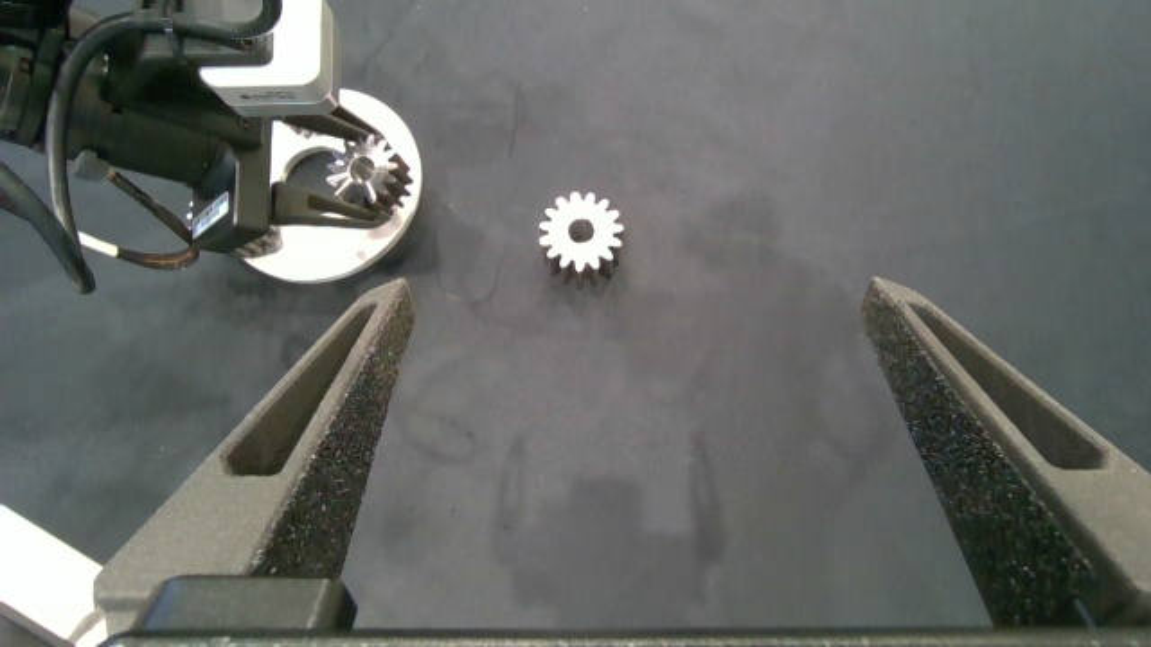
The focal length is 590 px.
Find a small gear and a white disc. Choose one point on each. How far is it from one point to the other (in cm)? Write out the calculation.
Small gear: pixel (581, 243), depth ~ 34.4 cm
White disc: pixel (326, 252), depth ~ 37.1 cm
Offset in the image plane ~ 16.3 cm
Depth offset = 37.1 - 34.4 = 2.7 cm
Distance = sqrt(offset in the image plane**2 + depth offset**2) = sqrt(16.3**2 + 2.7**2) = 16.5 cm
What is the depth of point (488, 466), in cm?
34.7
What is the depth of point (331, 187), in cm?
38.7
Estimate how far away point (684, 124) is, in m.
0.394
